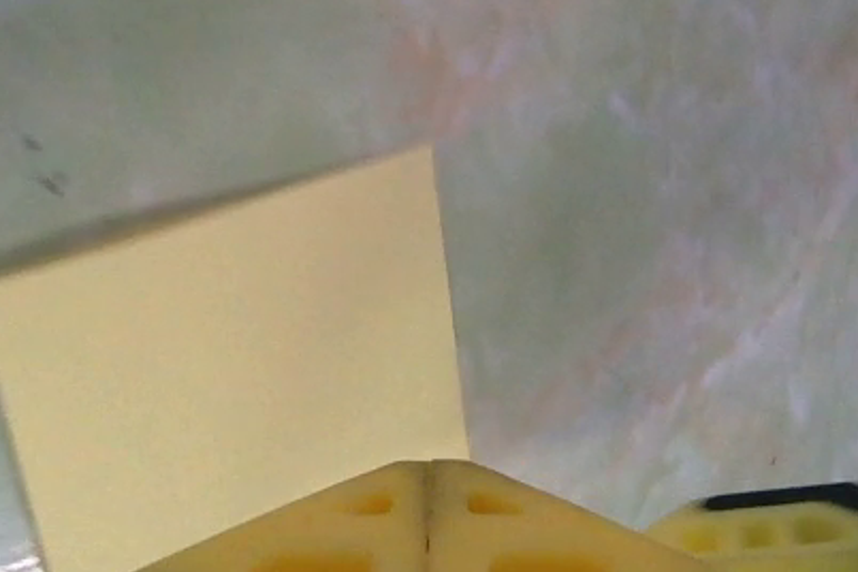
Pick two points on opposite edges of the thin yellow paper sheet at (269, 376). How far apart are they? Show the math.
True size ≈ 9.7 cm
Edges: (16, 456), (452, 319)
Size in the image = √((452 - 16)² + (456 - 319)²) = 457 px
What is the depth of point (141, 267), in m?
0.149
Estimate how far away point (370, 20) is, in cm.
17.5
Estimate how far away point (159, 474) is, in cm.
15.6
